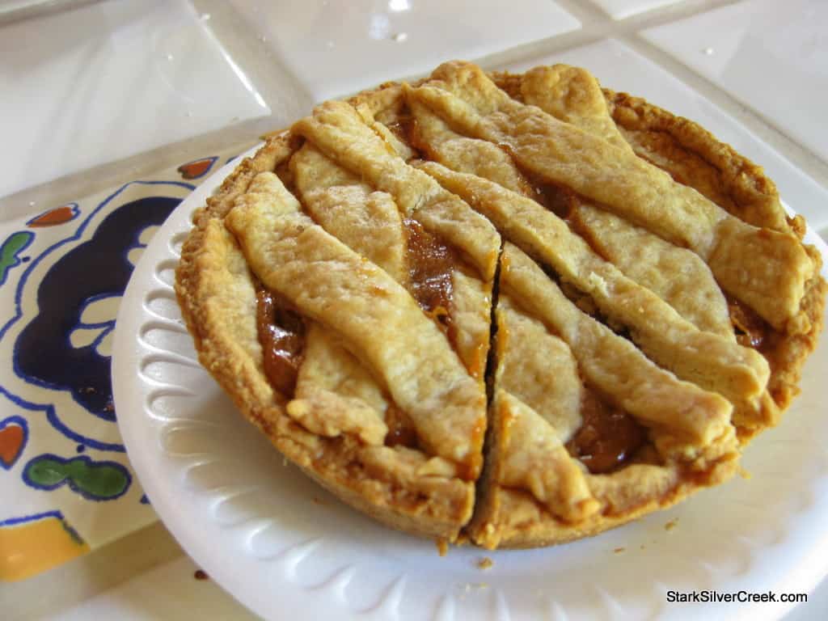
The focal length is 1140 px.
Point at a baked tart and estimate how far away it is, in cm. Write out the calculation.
Location: (504, 306)
Edges: (175, 285), (821, 325)
Apparent size = sqrt((821 - 175)**2 + (325 - 285)**2) = 647 px
Real size ~ 14.5 cm
Distance from the camera = focal length * real size / apparent size = 1140 * 14.5 / 647 = 25.5 cm
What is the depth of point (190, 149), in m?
0.376
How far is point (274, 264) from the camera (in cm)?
26.4
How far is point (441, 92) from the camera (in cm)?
30.4
